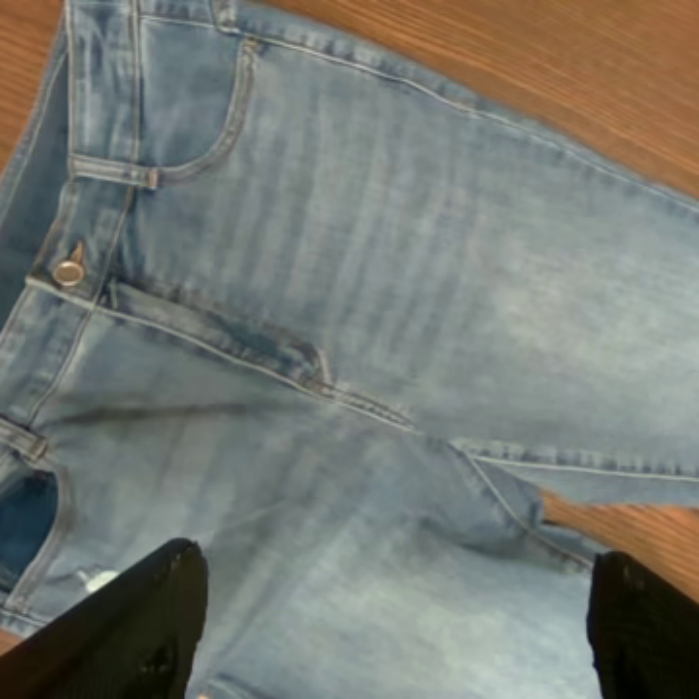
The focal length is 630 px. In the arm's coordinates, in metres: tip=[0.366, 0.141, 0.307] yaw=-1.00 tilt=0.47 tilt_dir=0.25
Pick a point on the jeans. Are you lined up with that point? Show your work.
Jeans: at (457, 309)
Spot straight below the gripper: (319, 399)
Offset right in the image ≈ 0.090 m
Offset up in the image ≈ 0.060 m
Image right, in the arm's axes = (cos(yaw), sin(yaw)) = (cos(-1.00), sin(-1.00)) = (0.540, -0.841)
Image up, in the arm's axes = (-sin(yaw), cos(yaw)) = (0.841, 0.540)
Move = offset right · image right + offset up · image up = 0.090 · (0.540, -0.841) + 0.060 · (0.841, 0.540) = (0.099, -0.043) m
Target = tip + move = (0.366, 0.141) + (0.099, -0.043) = (0.465, 0.098) m
Distance to move = √(0.099² + (-0.043)²) = 0.108 m
Lined up (within 0.02 m)? 0.108 ≥ 0.02, so no
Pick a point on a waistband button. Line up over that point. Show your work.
Waistband button: at (66, 272)
Spot straight below the gripper: (319, 399)
Offset right in the image ≈ -0.155 m
Offset up in the image ≈ 0.077 m
Image right, in the arm's axes = (cos(yaw), sin(yaw)) = (cos(-1.00), sin(-1.00)) = (0.540, -0.841)
Image up, in the arm's axes = (-sin(yaw), cos(yaw)) = (0.841, 0.540)
Move = offset right · image right + offset up · image up = -0.155 · (0.540, -0.841) + 0.077 · (0.841, 0.540) = (-0.019, 0.172) m
Target = tip + move = (0.366, 0.141) + (-0.019, 0.172) = (0.347, 0.313) m
Distance to move = √((-0.019)² + 0.172²) = 0.173 m
Lined up before moving (within 0.02 m)? 0.173 ≥ 0.02, so no
